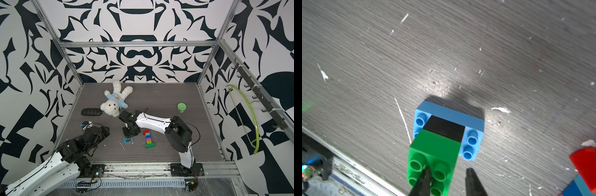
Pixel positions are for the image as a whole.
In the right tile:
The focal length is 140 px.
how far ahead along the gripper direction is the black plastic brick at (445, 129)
Around 2.5 centimeters.
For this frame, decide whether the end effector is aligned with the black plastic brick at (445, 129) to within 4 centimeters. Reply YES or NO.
YES.
